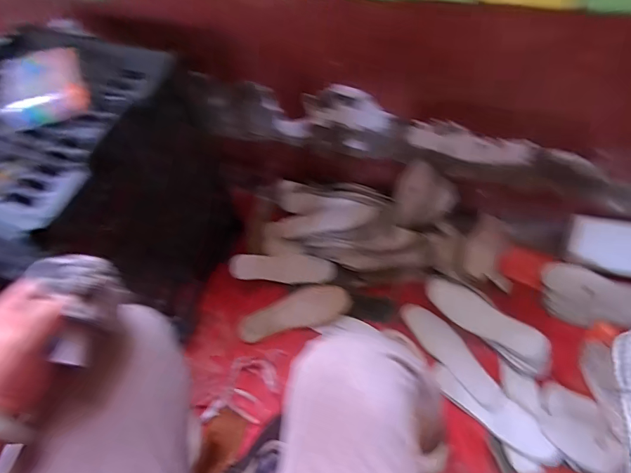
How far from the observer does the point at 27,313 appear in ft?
1.082

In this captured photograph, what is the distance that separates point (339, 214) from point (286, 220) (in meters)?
0.121

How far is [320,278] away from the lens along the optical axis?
0.891m

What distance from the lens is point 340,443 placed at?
1.062ft

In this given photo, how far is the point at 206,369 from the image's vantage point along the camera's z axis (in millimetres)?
808

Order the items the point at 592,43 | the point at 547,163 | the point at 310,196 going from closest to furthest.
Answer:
the point at 592,43
the point at 547,163
the point at 310,196

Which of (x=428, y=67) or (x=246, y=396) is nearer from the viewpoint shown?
(x=428, y=67)

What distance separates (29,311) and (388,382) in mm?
302

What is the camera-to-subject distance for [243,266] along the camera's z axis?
85.0 centimetres

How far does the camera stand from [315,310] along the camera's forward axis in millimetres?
866

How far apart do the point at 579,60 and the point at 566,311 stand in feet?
1.567

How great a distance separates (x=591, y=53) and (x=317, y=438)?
623mm

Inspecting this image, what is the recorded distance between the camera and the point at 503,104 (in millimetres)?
648

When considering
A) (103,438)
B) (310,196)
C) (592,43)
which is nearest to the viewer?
(103,438)

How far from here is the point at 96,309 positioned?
0.353 meters

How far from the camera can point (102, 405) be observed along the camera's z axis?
384 mm

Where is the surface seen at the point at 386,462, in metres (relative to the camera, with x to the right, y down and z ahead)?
(0.056, 0.178, 0.323)

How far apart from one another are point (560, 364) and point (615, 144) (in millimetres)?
414

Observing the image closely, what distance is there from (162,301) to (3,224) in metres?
0.319

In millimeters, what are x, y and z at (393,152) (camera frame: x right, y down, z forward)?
(157, -170, 830)

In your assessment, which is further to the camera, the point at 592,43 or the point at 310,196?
the point at 310,196

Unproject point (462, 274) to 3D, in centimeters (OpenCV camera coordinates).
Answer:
(28.7, 7.3, 79.8)

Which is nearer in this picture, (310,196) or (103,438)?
(103,438)
